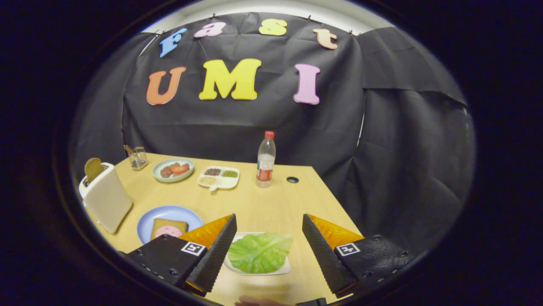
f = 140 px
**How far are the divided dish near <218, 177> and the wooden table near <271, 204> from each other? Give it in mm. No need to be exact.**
247

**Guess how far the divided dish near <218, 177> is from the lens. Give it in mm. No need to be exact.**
512

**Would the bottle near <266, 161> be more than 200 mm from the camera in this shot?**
yes

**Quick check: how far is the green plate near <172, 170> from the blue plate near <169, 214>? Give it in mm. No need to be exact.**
281

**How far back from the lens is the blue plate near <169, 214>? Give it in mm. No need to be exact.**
257

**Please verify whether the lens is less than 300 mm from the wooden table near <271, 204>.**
no

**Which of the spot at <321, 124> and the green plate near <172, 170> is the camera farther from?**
spot at <321, 124>

